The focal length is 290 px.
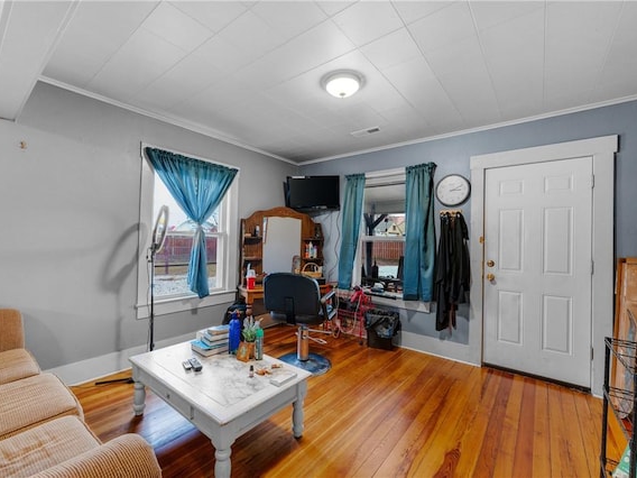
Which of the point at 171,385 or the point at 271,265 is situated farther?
the point at 271,265

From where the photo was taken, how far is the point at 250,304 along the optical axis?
354 centimetres

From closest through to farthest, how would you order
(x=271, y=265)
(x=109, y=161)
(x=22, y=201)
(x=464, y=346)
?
(x=22, y=201) < (x=109, y=161) < (x=464, y=346) < (x=271, y=265)

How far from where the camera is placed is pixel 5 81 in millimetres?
1688

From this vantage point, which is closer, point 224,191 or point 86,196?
point 86,196

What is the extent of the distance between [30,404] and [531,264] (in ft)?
12.5

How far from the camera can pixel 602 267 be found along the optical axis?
258 centimetres

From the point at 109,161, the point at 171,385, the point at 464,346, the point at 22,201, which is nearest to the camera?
the point at 171,385

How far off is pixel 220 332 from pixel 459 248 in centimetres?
251

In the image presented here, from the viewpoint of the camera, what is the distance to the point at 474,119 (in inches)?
118

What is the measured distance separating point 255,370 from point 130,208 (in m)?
2.04

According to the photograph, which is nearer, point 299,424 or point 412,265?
point 299,424

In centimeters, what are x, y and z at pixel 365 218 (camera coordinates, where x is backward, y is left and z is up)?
(-419, -65, 29)

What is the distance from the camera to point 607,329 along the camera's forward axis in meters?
2.56

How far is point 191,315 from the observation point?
329 cm

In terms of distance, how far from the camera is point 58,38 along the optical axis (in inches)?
55.8

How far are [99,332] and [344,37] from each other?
307 centimetres

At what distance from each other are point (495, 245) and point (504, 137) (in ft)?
3.61

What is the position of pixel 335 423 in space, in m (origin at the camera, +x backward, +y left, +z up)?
(-2.02, -0.12, -1.26)

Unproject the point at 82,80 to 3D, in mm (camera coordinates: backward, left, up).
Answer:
(-2287, 1890, 1269)

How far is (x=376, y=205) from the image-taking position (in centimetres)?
415

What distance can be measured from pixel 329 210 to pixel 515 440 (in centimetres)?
322

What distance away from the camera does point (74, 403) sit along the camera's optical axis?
4.75ft
